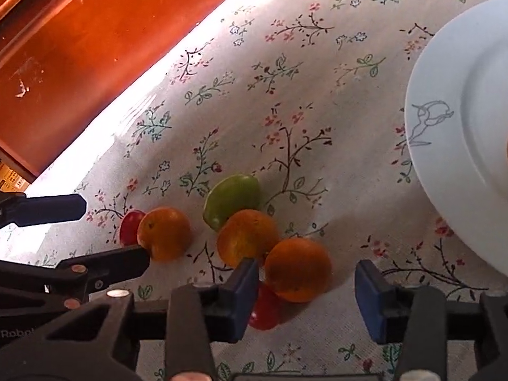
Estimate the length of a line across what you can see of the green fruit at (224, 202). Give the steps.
Real size: about 3.5 cm
Edge pixels: (202, 215), (259, 183)
Size in the image = sqrt((259 - 202)^2 + (215 - 183)^2) = 65 px
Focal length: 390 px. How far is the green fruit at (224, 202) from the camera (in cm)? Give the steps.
Depth = focal length * real size / size in the image = 390 * 3.5 / 65 = 21.0 cm
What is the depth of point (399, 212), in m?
0.186
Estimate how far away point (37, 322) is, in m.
0.116
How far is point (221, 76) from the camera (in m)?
0.301
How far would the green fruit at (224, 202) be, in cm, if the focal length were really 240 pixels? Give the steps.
Depth = focal length * real size / size in the image = 240 * 3.5 / 65 = 12.9 cm
